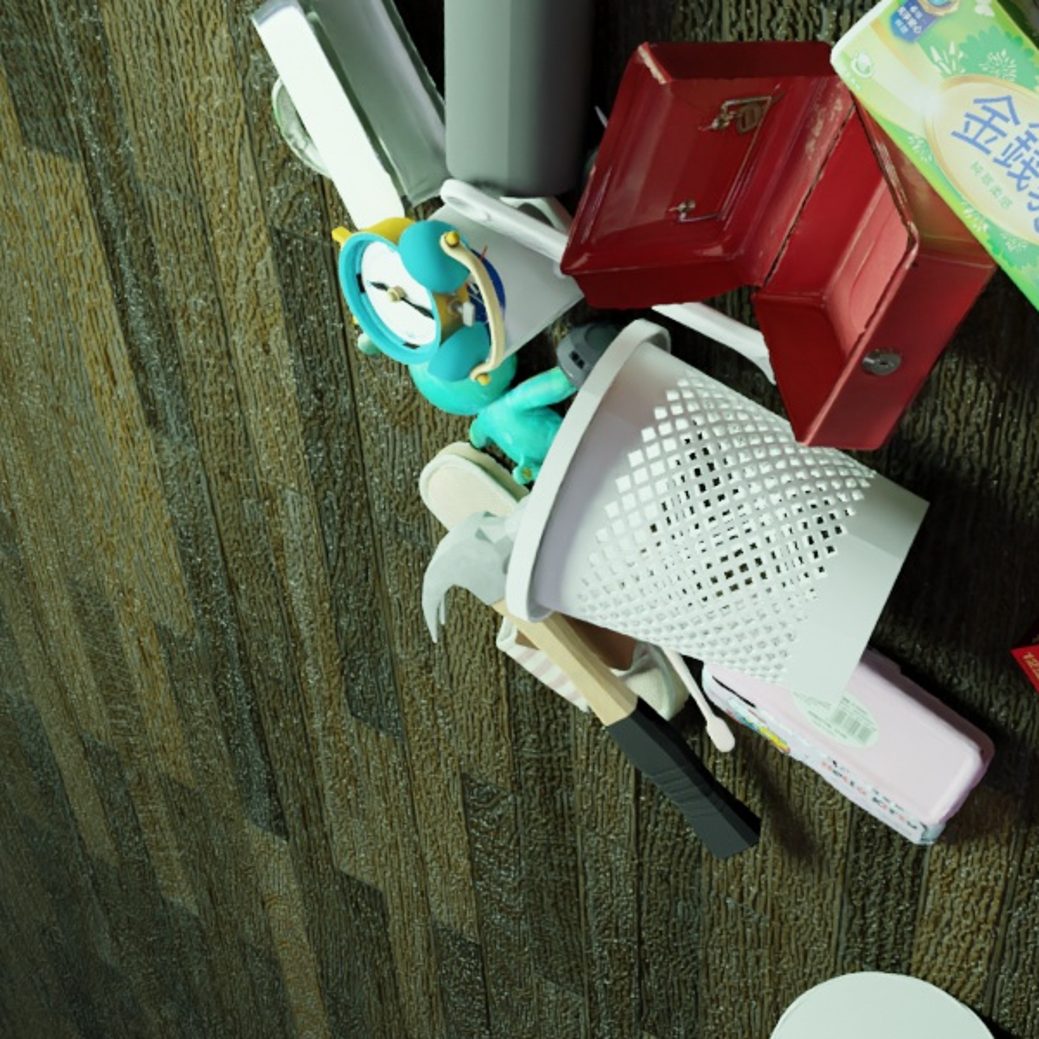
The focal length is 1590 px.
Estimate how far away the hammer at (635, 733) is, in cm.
112.6
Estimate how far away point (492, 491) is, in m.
1.145
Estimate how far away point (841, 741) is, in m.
1.045
